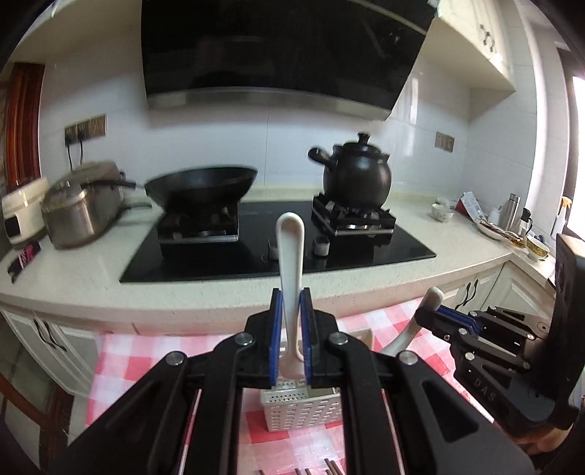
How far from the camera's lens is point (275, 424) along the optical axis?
21.7 cm

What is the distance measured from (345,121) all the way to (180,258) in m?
0.81

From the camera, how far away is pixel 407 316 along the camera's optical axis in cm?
47.0

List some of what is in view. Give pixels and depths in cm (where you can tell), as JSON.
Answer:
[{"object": "counter", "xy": [91, 278]}, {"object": "black wok", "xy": [201, 183]}, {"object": "white spoon", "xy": [291, 256]}, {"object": "black clay pot", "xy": [357, 175], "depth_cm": 56.9}, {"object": "white perforated utensil basket", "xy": [300, 413], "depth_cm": 20.0}]

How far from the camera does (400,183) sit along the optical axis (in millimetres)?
1029

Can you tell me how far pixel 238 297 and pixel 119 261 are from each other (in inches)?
13.00

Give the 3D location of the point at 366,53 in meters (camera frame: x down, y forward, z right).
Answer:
(-0.607, 0.514, 0.244)

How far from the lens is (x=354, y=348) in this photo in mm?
72

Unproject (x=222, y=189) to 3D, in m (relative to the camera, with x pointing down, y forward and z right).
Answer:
(-0.110, 0.467, -0.149)

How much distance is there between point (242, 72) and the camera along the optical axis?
0.54m

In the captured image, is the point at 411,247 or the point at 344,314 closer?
the point at 344,314

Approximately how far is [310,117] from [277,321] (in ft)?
2.87

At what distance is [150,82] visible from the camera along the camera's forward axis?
0.47 metres

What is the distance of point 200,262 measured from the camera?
0.45m

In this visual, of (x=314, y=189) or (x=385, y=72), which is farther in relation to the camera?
(x=314, y=189)

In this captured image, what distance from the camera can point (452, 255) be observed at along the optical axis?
0.56m

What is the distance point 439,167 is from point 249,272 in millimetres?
1199

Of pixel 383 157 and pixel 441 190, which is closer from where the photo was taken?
pixel 383 157
